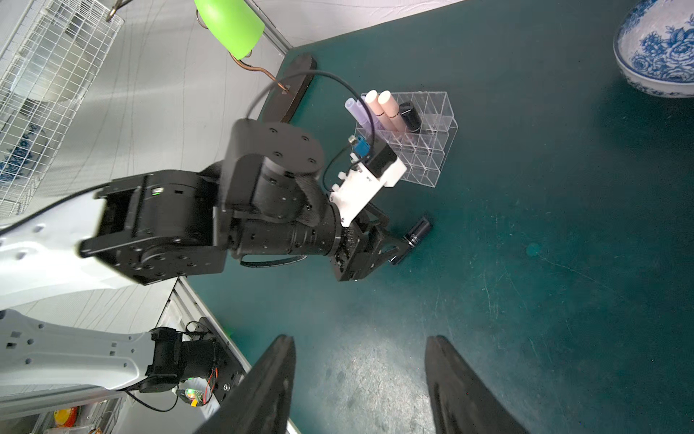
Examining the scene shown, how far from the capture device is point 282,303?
45.5 cm

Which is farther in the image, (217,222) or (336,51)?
(336,51)

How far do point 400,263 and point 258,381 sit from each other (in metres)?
0.299

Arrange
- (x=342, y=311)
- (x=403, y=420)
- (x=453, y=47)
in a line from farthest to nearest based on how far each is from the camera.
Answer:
(x=453, y=47)
(x=342, y=311)
(x=403, y=420)

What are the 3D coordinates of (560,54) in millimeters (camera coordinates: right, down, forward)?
(273, -194, 322)

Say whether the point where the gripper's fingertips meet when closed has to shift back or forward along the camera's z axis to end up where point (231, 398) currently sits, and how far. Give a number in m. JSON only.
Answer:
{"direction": "back", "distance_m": 0.028}

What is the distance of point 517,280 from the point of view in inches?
10.74

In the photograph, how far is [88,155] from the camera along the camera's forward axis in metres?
0.529

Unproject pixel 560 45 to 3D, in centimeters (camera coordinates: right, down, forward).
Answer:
(27.6, -20.8, 32.6)

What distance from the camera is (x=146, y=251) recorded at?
181 millimetres

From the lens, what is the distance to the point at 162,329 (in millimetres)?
424

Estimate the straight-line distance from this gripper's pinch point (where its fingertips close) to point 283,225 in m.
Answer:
0.156

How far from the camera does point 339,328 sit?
0.375m

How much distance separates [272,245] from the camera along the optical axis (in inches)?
9.02

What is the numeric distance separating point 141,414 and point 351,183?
30.66 inches

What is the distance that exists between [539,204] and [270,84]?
0.714 meters

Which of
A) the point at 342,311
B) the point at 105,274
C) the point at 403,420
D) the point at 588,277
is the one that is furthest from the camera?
the point at 342,311

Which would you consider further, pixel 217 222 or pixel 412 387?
pixel 412 387

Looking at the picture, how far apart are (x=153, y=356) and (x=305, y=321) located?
0.249 metres

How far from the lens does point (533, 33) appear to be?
352 mm

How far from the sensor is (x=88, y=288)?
0.196 m

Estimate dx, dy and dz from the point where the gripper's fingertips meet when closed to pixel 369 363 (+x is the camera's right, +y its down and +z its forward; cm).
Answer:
(2.0, 14.3, 23.8)

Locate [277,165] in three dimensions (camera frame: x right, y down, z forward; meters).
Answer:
(-0.056, -0.031, 0.178)

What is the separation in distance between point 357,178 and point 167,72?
61.2cm

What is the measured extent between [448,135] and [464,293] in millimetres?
216

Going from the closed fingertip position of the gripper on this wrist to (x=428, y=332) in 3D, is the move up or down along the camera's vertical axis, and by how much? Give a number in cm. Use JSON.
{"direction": "down", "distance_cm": 9.1}

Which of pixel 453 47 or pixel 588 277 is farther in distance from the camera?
pixel 453 47
